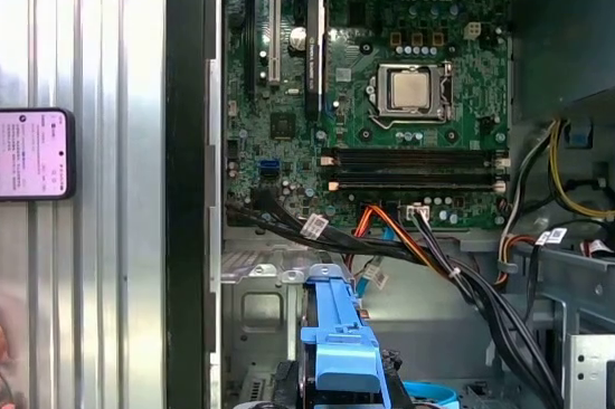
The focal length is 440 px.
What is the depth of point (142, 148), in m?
0.39
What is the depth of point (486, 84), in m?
0.38
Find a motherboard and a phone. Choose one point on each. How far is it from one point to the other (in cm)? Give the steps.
Motherboard: at (367, 55), depth ≈ 37.9 cm
Phone: at (13, 155), depth ≈ 37.6 cm
Difference in the image plane ≈ 31.6 cm
Depth difference = 37.9 - 37.6 = 0.3 cm
Straight-line distance = √(difference in the image plane² + depth difference²) = √(31.6² + 0.3²) = 31.6 cm
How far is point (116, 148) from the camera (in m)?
0.39
